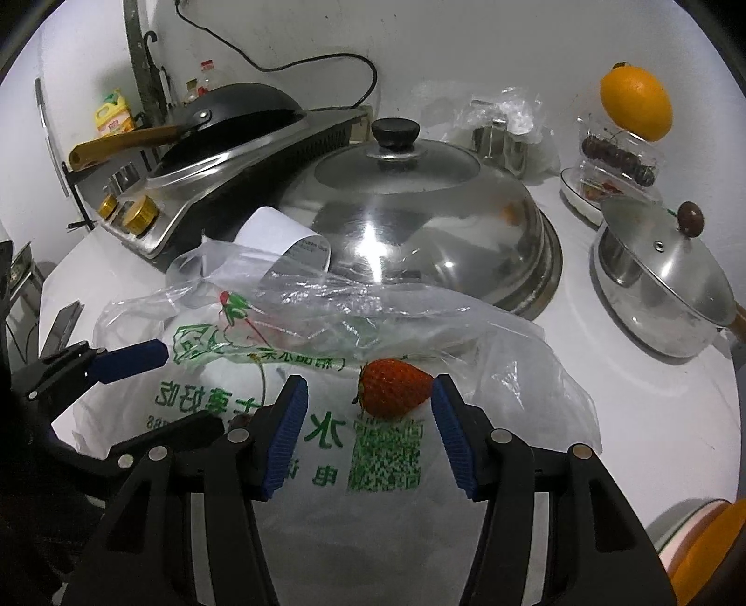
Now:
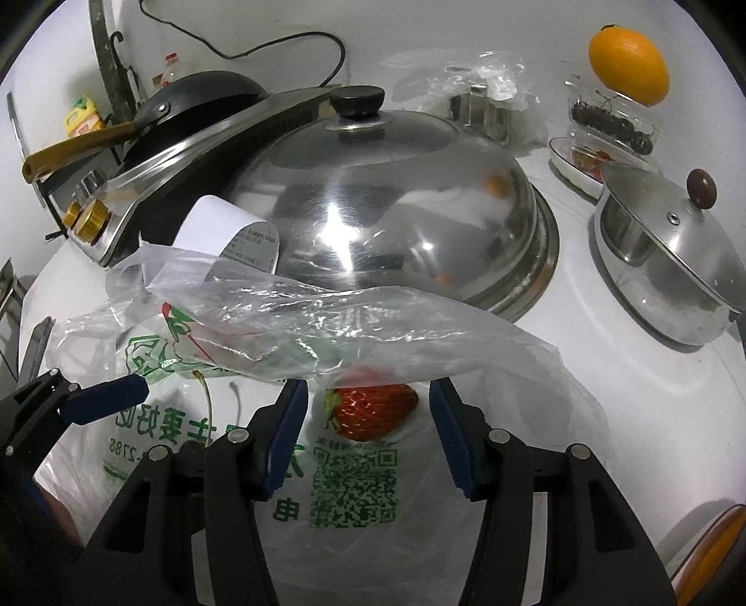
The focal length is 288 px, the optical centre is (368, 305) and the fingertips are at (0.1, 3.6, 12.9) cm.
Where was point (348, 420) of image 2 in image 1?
[377, 401]
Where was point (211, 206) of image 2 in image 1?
[269, 216]
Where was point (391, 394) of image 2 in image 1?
[414, 379]
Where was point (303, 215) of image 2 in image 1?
[343, 231]
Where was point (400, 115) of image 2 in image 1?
[430, 147]
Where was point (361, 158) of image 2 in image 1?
[396, 186]
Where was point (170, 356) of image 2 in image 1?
[220, 340]
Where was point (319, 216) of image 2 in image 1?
[356, 233]
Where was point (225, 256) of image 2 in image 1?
[286, 257]
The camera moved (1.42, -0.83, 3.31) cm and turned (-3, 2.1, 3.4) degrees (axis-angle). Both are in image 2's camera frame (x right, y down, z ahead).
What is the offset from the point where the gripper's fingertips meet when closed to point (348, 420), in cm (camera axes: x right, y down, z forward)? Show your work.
Same point in image 1: (377, 401)
Lens distortion: too large to triangulate
Depth by eye ~ 11.5 cm
Right of the camera ~ -0.8 cm
Down from the camera ~ 4.9 cm
From the fingertips = (right, down, depth) - fingertips = (-0.8, 4.9, 11.5) - (0.1, 3.6, 12.9) = (-0.9, 1.3, -1.4) cm
Between the fingers? yes
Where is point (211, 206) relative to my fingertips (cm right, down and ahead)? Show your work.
Same point in image 1: (269, 216)
Lens distortion: too large to triangulate
Depth by eye ~ 12.8 cm
Right of the camera ~ -8.2 cm
Down from the camera ~ -5.2 cm
From the fingertips = (right, down, depth) - fingertips = (-8.2, -5.2, 12.8) - (0.1, 3.6, 12.9) = (-8.3, -8.8, -0.1) cm
Between the fingers? no
